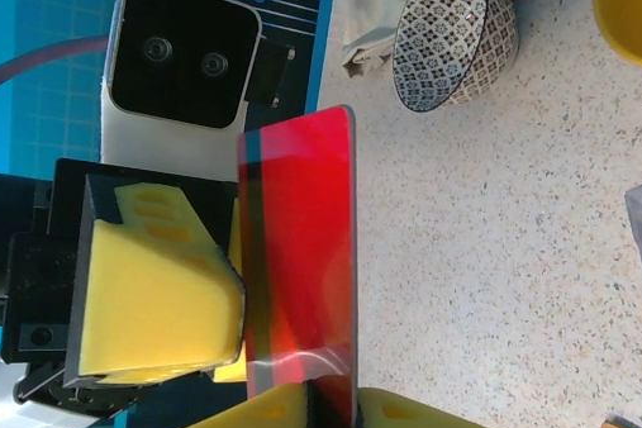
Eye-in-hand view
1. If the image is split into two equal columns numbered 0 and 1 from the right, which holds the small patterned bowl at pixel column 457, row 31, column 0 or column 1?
column 0
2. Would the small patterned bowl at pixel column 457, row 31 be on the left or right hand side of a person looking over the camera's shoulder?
right
